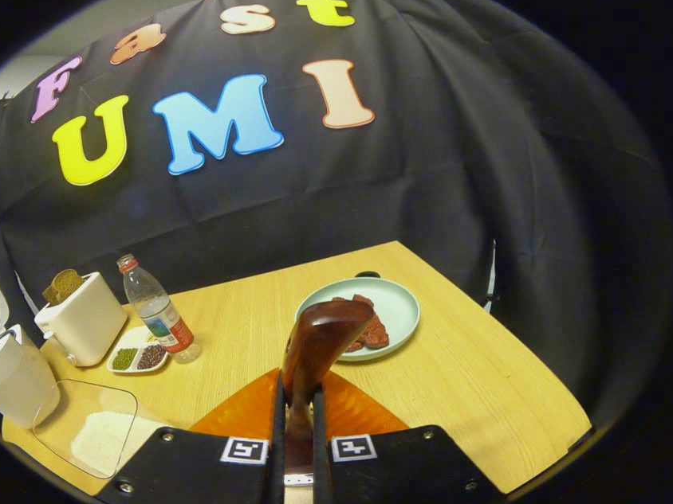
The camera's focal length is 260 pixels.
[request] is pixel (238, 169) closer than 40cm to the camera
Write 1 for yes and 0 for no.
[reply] 0
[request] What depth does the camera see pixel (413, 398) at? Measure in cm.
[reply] Approximately 24.6cm
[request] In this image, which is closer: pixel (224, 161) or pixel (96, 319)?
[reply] Pixel (96, 319)
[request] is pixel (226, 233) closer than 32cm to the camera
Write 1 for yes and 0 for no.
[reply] 0
